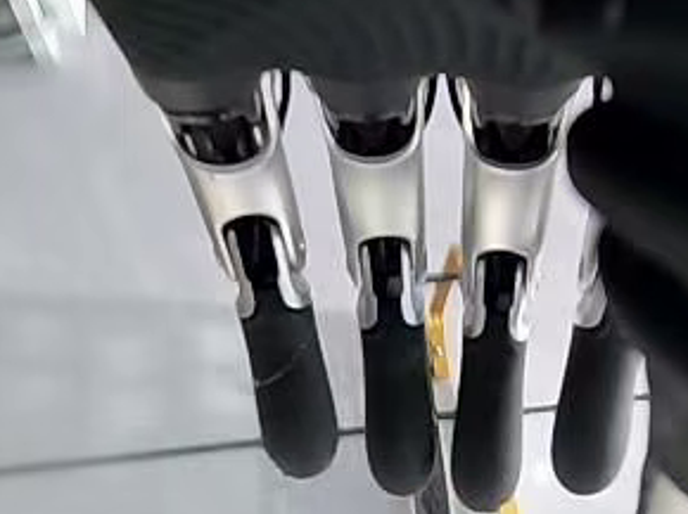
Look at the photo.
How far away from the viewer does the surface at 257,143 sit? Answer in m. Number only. 0.122
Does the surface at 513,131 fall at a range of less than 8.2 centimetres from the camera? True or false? false
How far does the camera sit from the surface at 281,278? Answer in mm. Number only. 137
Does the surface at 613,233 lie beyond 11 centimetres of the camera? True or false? false
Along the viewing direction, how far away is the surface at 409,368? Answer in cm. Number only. 14.1
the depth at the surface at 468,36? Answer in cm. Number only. 7.1
